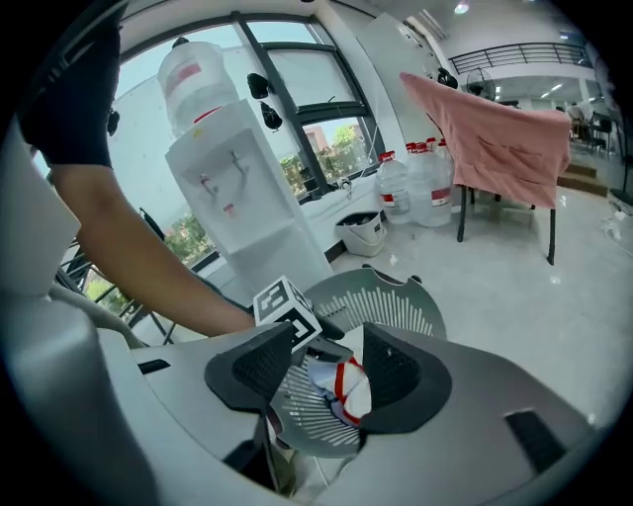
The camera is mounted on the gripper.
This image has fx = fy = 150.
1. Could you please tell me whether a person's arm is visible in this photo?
Yes, a person's bare forearm with a dark sleeve is visible on the left.
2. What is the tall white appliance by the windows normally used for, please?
It is normally used for dispensing drinking water.
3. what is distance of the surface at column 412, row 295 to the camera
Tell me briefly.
About 27.3 cm.
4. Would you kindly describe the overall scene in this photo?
This is a wide, fisheye view of a bright indoor space with a shiny pale floor and large dark-framed windows. A gripper in the foreground is positioned over a grey-green slotted basket, near a white, blue and red item. Behind it are a white water dispenser, some large clear bottles, a white bucket and a piece of furniture draped in pink fabric.
